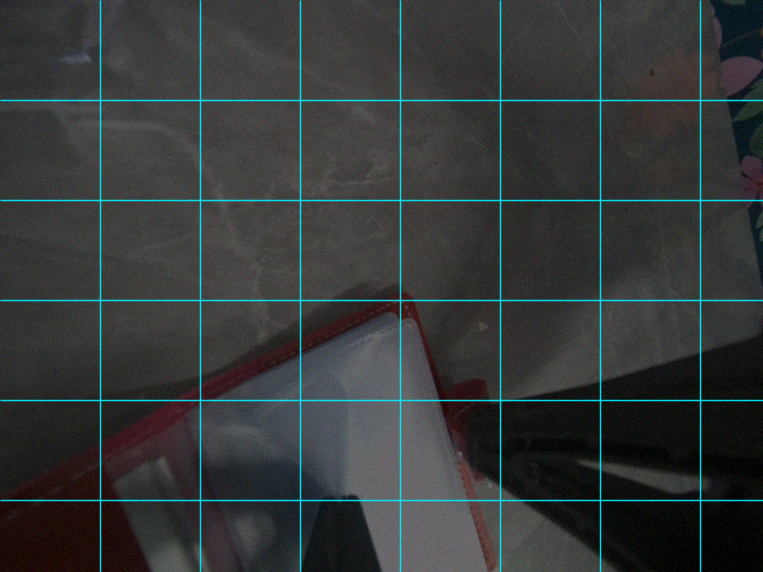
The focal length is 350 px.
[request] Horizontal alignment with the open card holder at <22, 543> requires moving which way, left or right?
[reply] Left.
